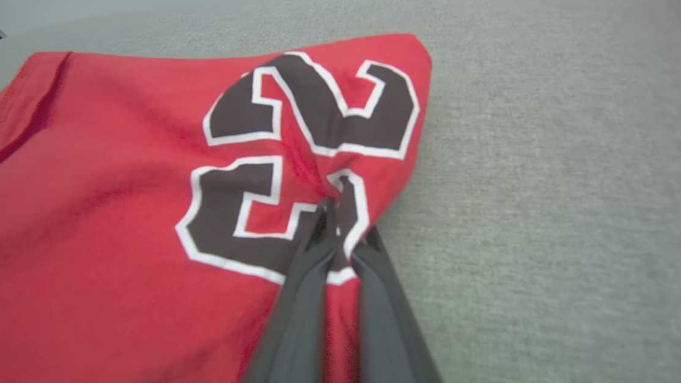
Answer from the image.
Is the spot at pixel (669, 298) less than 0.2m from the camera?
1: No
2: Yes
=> 2
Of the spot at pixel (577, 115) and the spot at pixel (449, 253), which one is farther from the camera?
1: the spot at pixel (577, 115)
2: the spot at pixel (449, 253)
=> 1
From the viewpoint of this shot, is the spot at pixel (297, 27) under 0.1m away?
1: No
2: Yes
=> 1
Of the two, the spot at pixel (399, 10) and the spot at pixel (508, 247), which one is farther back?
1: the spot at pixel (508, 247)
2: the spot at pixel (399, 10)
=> 2
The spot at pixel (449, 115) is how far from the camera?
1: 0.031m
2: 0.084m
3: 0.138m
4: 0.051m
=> 3
